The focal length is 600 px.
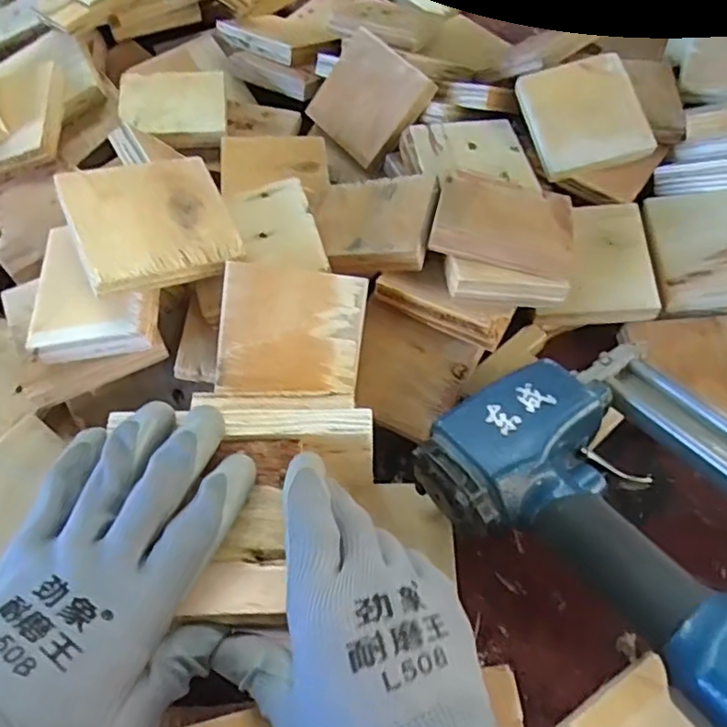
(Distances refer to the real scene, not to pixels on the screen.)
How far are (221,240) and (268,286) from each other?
0.044 m

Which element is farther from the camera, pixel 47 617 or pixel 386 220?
pixel 386 220

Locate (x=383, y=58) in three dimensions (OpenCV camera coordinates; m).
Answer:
(0.016, -0.249, 0.492)

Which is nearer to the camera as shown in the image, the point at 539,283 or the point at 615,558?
the point at 615,558

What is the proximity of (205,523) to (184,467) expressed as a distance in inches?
1.21

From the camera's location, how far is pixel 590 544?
0.303 m

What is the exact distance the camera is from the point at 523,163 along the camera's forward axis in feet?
1.529

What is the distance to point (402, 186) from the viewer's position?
42.6 centimetres

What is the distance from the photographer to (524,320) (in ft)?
1.433

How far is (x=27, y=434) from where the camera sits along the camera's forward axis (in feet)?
1.175

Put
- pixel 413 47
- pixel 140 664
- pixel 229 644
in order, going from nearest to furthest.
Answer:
pixel 140 664 → pixel 229 644 → pixel 413 47

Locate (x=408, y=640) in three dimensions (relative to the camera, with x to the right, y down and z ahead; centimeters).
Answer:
(1.8, 10.8, 23.6)

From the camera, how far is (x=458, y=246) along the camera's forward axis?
1.247ft

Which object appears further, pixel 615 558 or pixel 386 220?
pixel 386 220

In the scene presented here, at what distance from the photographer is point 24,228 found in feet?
1.400

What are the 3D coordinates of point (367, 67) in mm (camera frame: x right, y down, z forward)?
(3, -246, 500)

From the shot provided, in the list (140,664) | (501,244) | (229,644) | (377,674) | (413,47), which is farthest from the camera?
(413,47)

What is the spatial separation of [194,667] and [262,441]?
0.362 feet

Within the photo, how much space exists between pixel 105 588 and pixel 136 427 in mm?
79

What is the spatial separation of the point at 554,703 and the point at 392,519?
13.3cm

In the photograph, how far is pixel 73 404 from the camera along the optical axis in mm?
380

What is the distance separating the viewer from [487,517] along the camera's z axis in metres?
0.321

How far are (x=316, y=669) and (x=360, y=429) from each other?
0.125 metres
